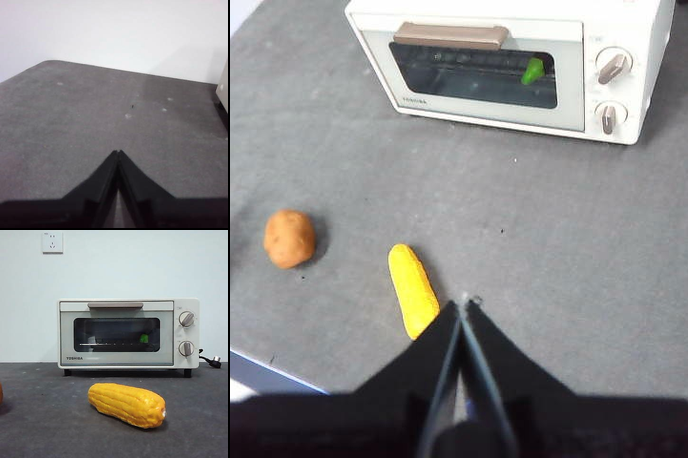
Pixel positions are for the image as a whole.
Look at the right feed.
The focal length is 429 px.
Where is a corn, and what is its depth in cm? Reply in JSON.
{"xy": [412, 288], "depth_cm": 49.6}
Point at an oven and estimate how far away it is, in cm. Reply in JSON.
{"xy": [511, 61], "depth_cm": 53.9}
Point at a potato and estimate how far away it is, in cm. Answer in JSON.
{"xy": [290, 238], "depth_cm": 56.4}
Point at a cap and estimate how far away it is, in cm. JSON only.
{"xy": [532, 71], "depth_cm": 52.2}
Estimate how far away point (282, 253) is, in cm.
56.1
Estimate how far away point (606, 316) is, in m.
0.47
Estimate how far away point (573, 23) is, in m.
0.42
